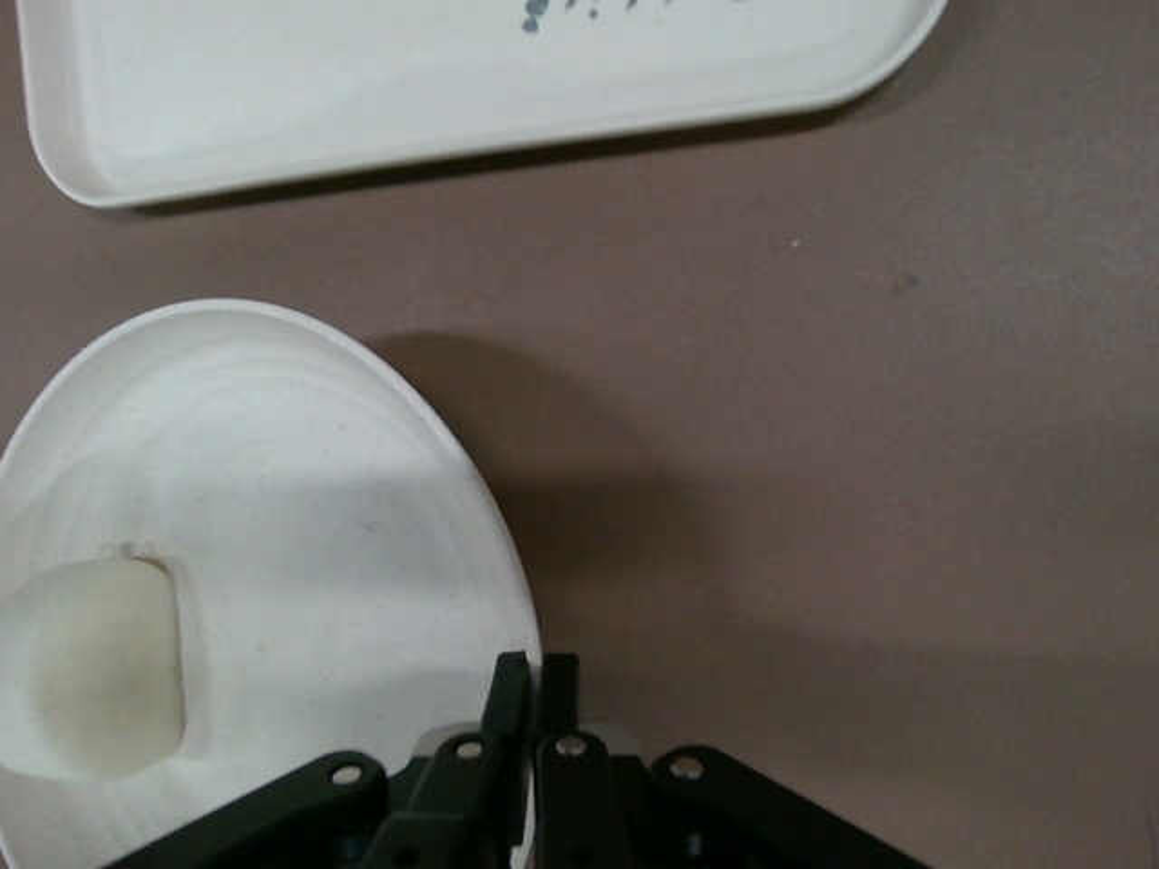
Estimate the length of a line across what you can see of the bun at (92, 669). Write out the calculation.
Real size ≈ 5.9 cm
Opposite edges: (92, 560), (92, 779)
Size in the image = 779 - 560 = 219 px
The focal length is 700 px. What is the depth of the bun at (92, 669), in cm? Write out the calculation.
Distance = focal length · real size / size in the image = 700 · 5.9 / 219 = 18.9 cm
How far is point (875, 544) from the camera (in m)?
0.190
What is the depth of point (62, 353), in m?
0.265
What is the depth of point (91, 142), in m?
0.251
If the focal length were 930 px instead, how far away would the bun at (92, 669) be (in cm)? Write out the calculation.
Distance = focal length · real size / size in the image = 930 · 5.9 / 219 = 25.1 cm
